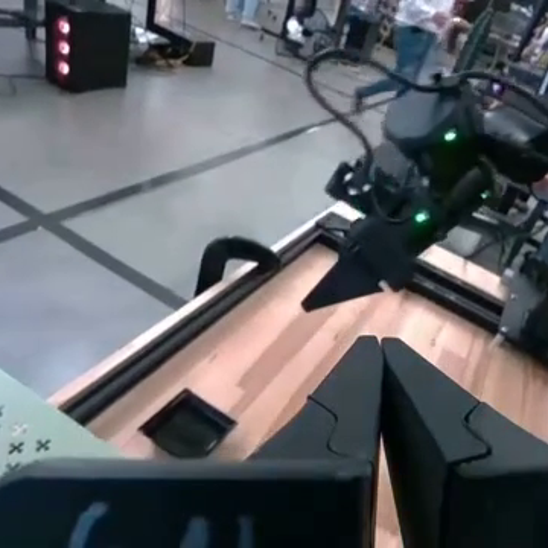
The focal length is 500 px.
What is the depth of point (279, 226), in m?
2.548
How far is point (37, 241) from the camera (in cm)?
188.9
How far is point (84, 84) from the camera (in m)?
3.145
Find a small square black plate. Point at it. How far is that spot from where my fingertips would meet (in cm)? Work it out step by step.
Where the fingertips would meet: pixel (386, 364), depth ≈ 11.0 cm
Small square black plate: pixel (187, 428), depth ≈ 43.7 cm
Forward = object depth - fingertip depth = 43.7 - 11.0 = 32.7 cm
Right of the fingertips ≈ -14.6 cm
Down from the fingertips ≈ 11.5 cm
Distance = sqrt(forward^2 + right^2 + down^2) = sqrt(32.7^2 + (-14.6)^2 + 11.5^2) = 37.6 cm
